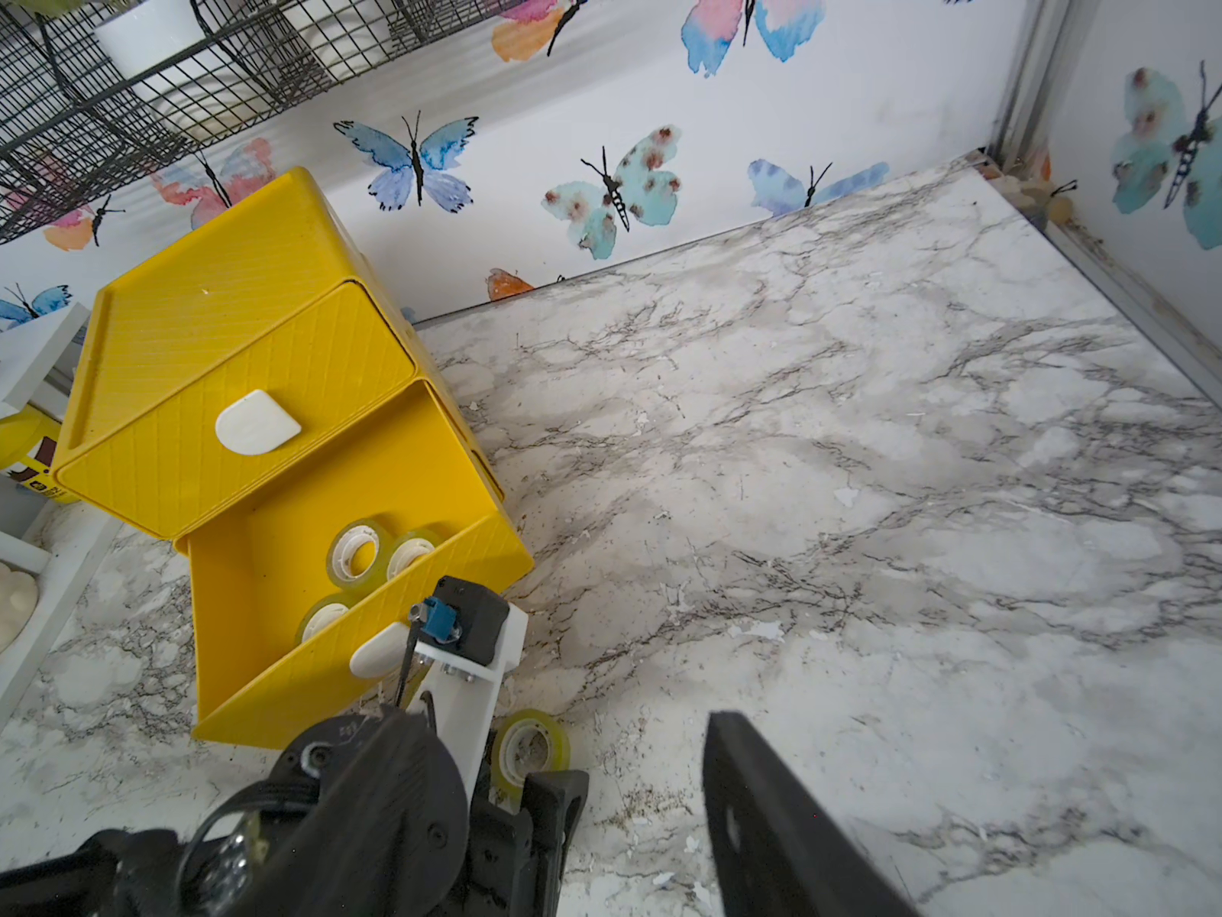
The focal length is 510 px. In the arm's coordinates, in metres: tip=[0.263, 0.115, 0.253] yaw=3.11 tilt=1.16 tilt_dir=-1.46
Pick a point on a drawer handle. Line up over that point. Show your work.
Drawer handle: at (253, 425)
Going straight down, the gripper lands at: (696, 844)
Offset right in the picture: about -0.195 m
Offset up in the picture: about 0.171 m
Picture right, in the arm's axes = (cos(yaw), sin(yaw)) = (cos(3.11), sin(3.11)) = (-1.000, 0.032)
Picture up, in the arm's axes = (-sin(yaw), cos(yaw)) = (-0.032, -1.000)
Move = offset right * picture right + offset up * picture up = -0.195 * (-1.000, 0.032) + 0.171 * (-0.032, -1.000) = (0.190, -0.177) m
Goal = tip + move = (0.263, 0.115) + (0.190, -0.177) = (0.453, -0.062) m
Length of the move = sqrt(0.190^2 + (-0.177)^2) = 0.260 m
Lined up to begin with (within 0.02 m)? 0.260 >= 0.02, so no
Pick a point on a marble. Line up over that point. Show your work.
Marble: at (890, 513)
Going straight down, the gripper lands at: (696, 844)
Offset right in the picture: about 0.154 m
Offset up in the picture: about 0.166 m
Picture right, in the arm's axes = (cos(yaw), sin(yaw)) = (cos(3.11), sin(3.11)) = (-1.000, 0.032)
Picture up, in the arm's axes = (-sin(yaw), cos(yaw)) = (-0.032, -1.000)
Move = offset right * picture right + offset up * picture up = 0.154 * (-1.000, 0.032) + 0.166 * (-0.032, -1.000) = (-0.159, -0.161) m
Goal = tip + move = (0.263, 0.115) + (-0.159, -0.161) = (0.104, -0.046) m
Length of the move = sqrt((-0.159)^2 + (-0.161)^2) = 0.226 m
Lined up to begin with (within 0.02 m)? 0.226 >= 0.02, so no
